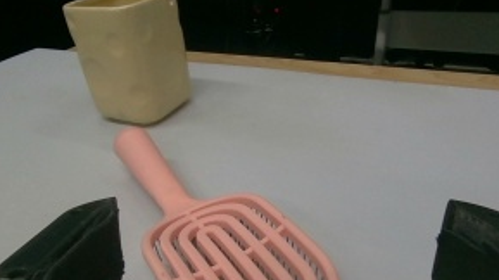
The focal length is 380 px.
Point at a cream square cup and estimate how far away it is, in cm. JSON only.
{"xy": [125, 26], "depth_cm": 31.2}
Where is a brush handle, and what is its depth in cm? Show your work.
Position in the image: (133, 146)
Opposite edges: (140, 180), (165, 162)
Apparent size = sqrt((165 - 140)**2 + (180 - 162)**2) = 31 px
Real size ~ 2.1 cm
Depth = focal length * real size / apparent size = 380 * 2.1 / 31 = 25.7 cm
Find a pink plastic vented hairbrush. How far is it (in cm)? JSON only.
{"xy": [246, 273], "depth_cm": 17.2}
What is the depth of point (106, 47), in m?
0.327
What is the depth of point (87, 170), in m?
0.322
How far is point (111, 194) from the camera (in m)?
0.290
